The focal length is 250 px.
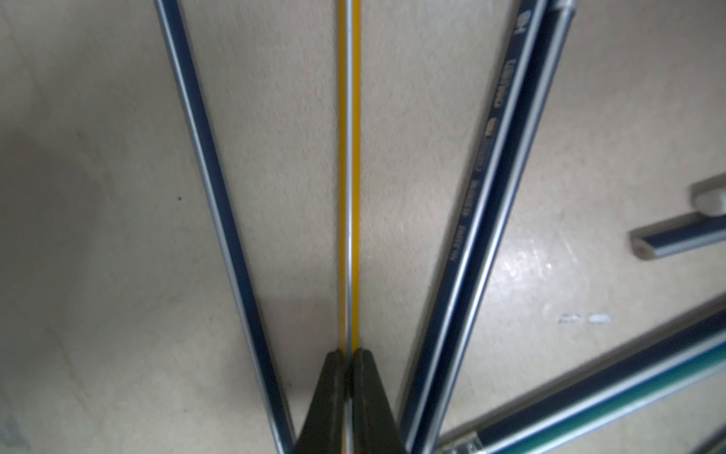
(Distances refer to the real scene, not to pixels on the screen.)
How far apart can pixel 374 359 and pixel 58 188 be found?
4.69 inches

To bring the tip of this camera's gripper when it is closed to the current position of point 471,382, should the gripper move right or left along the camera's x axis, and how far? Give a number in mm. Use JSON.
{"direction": "right", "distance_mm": 38}

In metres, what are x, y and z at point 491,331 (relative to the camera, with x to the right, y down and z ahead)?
(0.043, 0.032, 0.079)

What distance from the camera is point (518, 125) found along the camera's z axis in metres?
0.07

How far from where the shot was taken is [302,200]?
0.08m

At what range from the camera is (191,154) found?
8.0cm

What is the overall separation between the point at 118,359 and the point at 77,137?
7.5cm

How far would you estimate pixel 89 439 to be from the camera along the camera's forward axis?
104 mm

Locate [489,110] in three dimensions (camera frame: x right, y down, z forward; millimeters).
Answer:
(38, -29, 71)

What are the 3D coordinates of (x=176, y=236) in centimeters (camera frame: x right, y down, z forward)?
(-5.9, 0.5, 8.5)

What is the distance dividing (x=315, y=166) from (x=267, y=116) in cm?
2.0

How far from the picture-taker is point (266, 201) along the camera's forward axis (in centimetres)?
8.0

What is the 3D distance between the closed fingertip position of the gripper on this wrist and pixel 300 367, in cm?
2.1

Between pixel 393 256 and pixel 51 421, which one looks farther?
pixel 51 421

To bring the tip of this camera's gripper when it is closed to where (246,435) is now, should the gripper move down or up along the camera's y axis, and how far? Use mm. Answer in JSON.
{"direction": "down", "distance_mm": 24}

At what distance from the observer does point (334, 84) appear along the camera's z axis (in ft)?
0.24

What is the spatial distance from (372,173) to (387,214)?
0.040ft

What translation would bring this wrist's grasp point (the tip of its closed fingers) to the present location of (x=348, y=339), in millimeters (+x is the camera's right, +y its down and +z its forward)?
(-2, -15, -14)

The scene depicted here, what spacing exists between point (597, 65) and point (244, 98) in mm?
96

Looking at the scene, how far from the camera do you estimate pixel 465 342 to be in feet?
0.26

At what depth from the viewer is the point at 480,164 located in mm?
72

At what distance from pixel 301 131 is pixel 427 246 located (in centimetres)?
4.9

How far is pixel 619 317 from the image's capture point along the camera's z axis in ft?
0.25

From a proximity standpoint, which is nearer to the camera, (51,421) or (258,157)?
(258,157)

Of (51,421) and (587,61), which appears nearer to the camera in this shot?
(587,61)
